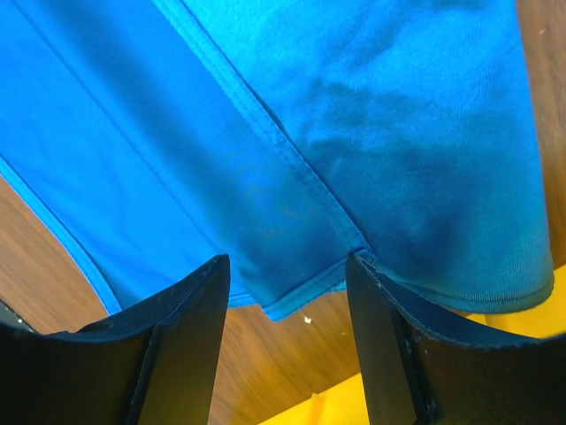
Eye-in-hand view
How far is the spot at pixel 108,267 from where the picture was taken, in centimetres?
The depth is 22.5 cm.
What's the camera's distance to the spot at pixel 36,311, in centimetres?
Approximately 30.3 cm.
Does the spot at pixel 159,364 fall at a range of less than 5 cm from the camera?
no
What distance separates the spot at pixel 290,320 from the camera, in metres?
It's roughly 0.203 m from the lens.
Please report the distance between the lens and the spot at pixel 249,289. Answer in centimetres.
I'd say 18.3 cm.
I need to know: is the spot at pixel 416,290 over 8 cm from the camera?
yes
